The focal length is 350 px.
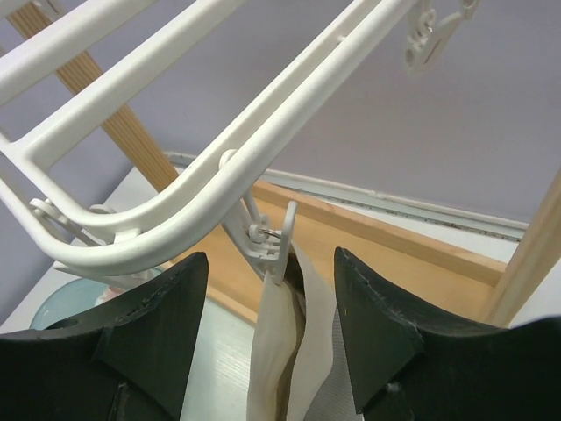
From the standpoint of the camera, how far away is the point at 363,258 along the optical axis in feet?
1.883

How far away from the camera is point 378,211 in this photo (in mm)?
646

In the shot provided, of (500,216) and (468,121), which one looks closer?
(468,121)

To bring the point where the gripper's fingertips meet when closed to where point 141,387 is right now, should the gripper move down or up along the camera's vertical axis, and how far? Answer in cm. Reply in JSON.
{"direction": "down", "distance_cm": 2.2}

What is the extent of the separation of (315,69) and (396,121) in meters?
0.424

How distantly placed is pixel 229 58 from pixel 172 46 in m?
0.433

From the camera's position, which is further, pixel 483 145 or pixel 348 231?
pixel 348 231

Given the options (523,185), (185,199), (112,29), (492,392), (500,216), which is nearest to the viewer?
(492,392)

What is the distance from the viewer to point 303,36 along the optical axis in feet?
1.530

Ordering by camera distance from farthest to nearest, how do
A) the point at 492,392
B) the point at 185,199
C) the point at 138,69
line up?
1. the point at 138,69
2. the point at 185,199
3. the point at 492,392

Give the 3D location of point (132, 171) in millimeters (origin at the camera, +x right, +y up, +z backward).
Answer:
(-383, 106, -885)

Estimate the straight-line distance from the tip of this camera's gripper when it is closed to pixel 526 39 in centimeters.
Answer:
38.0

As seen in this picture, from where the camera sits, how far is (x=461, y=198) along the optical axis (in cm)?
57.2

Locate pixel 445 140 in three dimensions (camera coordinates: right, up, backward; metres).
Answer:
(0.235, 0.104, -0.495)

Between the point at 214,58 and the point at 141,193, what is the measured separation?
39.7 cm

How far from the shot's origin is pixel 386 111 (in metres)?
0.503

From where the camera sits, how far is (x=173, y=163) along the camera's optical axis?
89.1 centimetres

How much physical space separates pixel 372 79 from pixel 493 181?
240 millimetres

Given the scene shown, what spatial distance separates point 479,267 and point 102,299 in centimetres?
60.2

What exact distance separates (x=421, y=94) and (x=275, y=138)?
410 mm

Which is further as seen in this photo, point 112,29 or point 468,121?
point 468,121

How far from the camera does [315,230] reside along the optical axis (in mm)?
632

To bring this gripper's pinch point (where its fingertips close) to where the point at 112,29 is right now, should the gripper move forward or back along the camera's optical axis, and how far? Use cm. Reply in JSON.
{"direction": "forward", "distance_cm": 6.8}

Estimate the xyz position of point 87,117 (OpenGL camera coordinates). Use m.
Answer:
(-0.085, 0.041, -0.149)

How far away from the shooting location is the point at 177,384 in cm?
10.7

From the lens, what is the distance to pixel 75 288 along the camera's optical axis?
59.5 centimetres

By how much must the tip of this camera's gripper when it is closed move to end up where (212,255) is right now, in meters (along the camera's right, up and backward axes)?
(-0.127, -0.062, -0.510)
